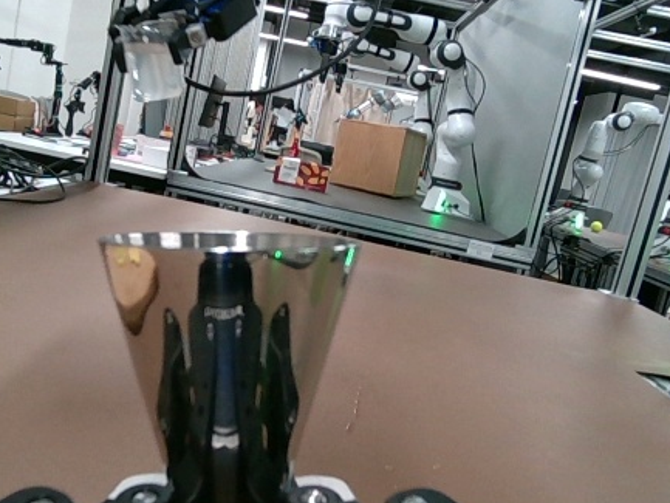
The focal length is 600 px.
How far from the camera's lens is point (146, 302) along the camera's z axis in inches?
3.70

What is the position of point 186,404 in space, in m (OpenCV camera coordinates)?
(-0.024, 0.024, 0.095)

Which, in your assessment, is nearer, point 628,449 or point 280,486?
point 280,486

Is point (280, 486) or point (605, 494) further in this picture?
point (605, 494)

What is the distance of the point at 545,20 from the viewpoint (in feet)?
7.577

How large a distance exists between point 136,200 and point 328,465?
0.941 meters

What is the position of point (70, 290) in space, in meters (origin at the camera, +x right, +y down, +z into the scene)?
(-0.260, 0.038, 0.568)

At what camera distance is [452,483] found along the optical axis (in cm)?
38.8

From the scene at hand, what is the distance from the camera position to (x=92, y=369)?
16.43 inches

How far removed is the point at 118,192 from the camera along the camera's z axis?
1.231m

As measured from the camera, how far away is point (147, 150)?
6.737 feet

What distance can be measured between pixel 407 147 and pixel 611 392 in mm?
2262

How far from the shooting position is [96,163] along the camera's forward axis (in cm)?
125.5

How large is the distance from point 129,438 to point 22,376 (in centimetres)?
9.7

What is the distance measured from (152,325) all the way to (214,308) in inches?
0.48

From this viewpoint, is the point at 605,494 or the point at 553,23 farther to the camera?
the point at 553,23

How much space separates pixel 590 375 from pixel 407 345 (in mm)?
215

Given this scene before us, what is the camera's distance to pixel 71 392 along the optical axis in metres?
0.378

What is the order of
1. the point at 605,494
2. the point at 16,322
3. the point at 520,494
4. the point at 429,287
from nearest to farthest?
the point at 520,494 → the point at 605,494 → the point at 16,322 → the point at 429,287

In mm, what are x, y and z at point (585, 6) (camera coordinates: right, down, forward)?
(751, -739, 1844)

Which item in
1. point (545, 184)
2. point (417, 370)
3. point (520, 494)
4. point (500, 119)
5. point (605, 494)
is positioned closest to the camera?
point (520, 494)

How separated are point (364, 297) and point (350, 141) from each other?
2206 mm

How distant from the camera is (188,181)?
1.855 meters
